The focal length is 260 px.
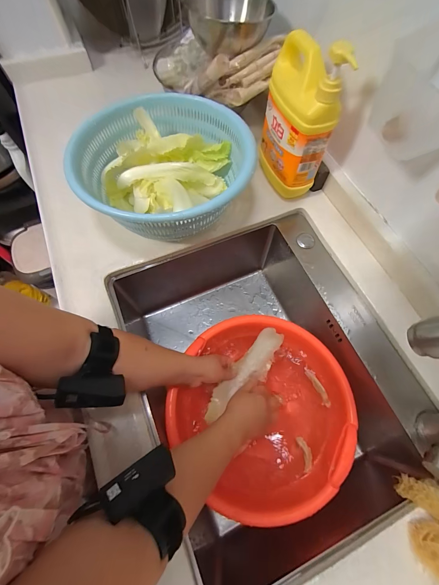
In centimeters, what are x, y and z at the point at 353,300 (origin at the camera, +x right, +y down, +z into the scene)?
(24.6, 1.4, 47.0)

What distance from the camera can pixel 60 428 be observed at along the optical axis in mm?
249

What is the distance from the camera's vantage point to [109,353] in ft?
1.069

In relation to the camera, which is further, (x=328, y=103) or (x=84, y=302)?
(x=84, y=302)

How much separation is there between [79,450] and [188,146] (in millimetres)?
513

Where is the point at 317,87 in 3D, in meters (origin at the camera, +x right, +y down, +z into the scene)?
(0.139, -0.291, 0.368)

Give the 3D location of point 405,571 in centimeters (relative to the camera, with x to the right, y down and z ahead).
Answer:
(22.6, 33.8, 30.6)

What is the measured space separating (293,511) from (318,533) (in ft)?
0.412

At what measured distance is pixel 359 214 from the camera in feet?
1.665

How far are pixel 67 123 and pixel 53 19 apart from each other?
0.226m

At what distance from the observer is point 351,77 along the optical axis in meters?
0.433

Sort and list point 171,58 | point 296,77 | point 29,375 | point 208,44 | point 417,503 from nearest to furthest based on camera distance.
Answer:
point 29,375, point 417,503, point 296,77, point 208,44, point 171,58

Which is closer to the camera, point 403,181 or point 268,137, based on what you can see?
point 403,181

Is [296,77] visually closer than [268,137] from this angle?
Yes

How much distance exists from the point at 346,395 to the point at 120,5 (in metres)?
1.091

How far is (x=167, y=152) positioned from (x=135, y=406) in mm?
446

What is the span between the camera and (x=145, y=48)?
0.801 m

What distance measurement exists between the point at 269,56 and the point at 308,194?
26.0 cm

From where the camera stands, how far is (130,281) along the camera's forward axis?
60.4 centimetres

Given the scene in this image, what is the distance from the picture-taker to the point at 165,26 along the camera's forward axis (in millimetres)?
821

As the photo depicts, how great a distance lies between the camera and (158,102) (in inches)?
19.73

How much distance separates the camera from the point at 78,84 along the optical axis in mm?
760

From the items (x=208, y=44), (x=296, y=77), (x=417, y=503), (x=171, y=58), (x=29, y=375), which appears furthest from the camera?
(x=171, y=58)
